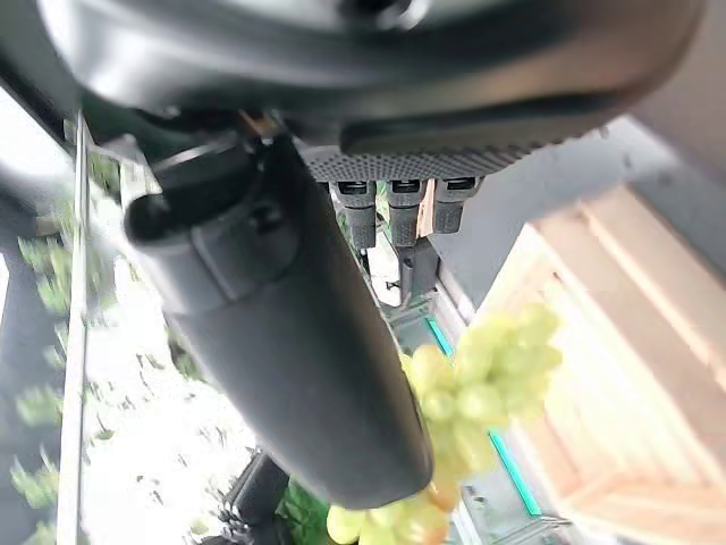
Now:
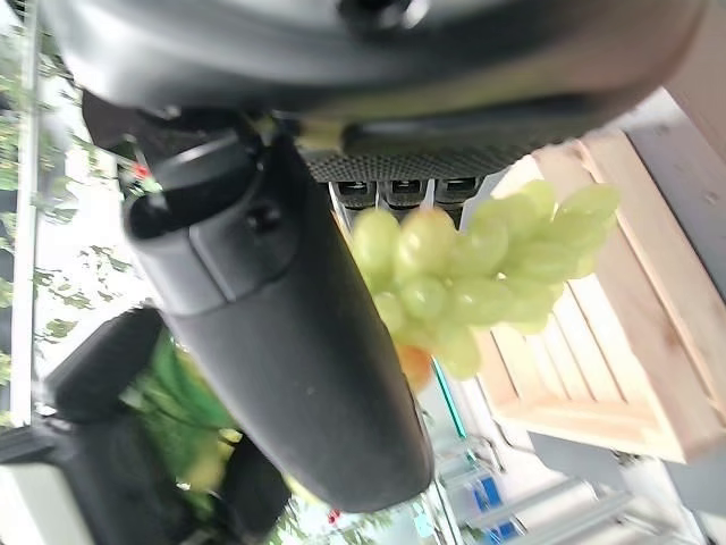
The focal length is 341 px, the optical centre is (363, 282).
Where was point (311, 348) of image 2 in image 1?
on the gripper
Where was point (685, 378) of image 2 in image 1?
out of view
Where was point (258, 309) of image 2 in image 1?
on the gripper
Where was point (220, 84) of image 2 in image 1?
on the gripper
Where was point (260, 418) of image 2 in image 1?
on the gripper
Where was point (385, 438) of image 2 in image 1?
on the gripper
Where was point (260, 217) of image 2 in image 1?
on the gripper
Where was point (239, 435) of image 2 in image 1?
out of view
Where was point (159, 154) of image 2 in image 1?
on the gripper
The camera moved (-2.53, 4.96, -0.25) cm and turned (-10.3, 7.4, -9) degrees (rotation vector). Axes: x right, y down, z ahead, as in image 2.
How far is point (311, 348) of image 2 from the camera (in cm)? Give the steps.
Match in image 1: it moves with the camera, so can't triangulate
Estimated depth ~ 7.0 cm
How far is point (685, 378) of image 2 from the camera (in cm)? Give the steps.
Match in image 1: out of view, so can't triangulate
Estimated depth ~ 35.1 cm
